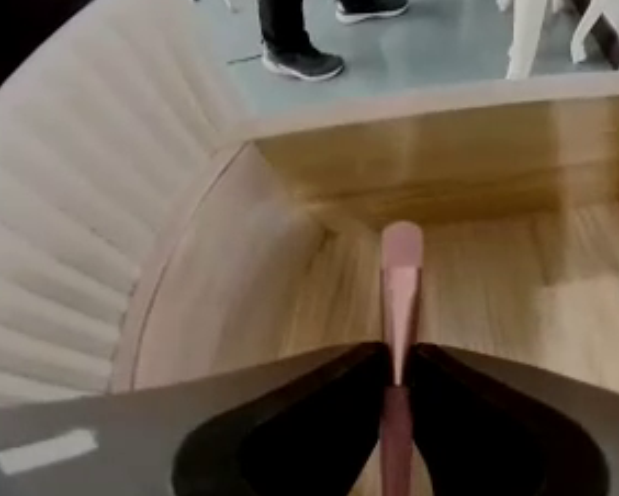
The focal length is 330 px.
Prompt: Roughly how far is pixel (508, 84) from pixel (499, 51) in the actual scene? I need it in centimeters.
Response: 110.4 cm

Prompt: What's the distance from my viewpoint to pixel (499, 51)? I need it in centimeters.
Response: 85.8 cm

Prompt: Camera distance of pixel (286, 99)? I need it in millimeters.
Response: 1129 mm

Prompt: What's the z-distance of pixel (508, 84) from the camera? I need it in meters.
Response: 0.100 m

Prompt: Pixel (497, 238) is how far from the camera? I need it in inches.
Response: 6.9 in

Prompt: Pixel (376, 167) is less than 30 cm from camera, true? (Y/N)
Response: Y

